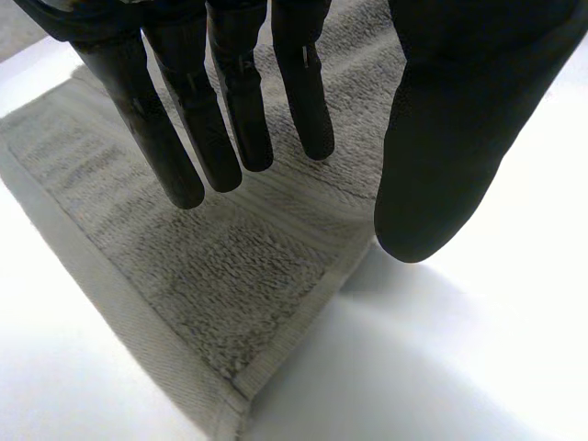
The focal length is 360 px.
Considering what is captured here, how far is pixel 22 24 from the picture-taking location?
0.599 metres

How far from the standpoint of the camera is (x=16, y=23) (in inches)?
23.40
